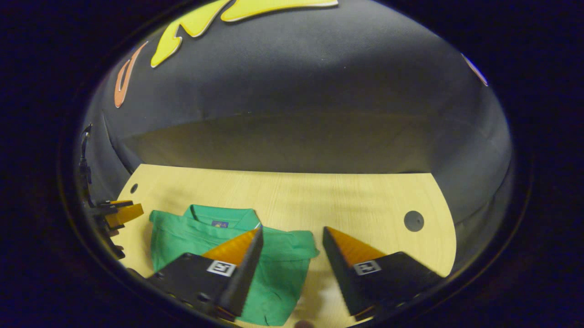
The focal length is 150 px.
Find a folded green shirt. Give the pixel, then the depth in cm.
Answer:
(205, 232), 21.0 cm

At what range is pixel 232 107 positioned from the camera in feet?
0.59

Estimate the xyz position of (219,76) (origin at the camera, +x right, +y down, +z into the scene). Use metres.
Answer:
(-0.096, -0.136, 0.136)

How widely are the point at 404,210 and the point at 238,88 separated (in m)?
0.37

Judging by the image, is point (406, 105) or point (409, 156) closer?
point (406, 105)

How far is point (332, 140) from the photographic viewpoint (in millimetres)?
224

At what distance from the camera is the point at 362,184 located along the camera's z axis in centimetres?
28.8

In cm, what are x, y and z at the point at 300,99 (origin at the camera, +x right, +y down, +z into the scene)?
(0.9, -9.7, 16.4)

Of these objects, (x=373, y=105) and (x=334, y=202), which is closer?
(x=373, y=105)

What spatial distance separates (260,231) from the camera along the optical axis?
0.14 m

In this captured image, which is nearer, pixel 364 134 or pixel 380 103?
pixel 380 103

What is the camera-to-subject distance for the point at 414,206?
0.22 m

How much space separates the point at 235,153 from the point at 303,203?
175 mm

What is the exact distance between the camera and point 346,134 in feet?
0.69

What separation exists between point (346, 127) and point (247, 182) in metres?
0.24

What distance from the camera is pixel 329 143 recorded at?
234 millimetres

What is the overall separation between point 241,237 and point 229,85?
203mm

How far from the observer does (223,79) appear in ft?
0.46
